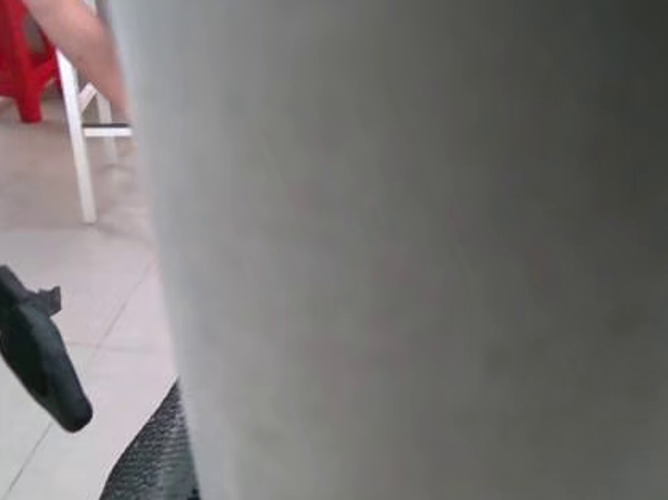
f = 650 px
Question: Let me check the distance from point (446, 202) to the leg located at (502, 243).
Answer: 0.5 cm

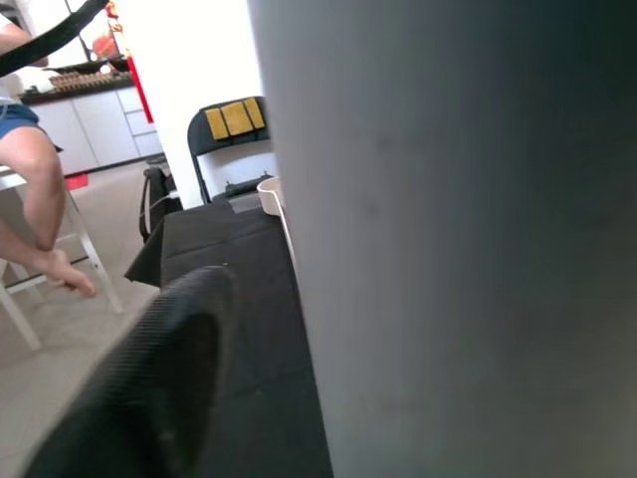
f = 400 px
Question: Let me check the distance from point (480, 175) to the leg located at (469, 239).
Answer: 1.1 cm

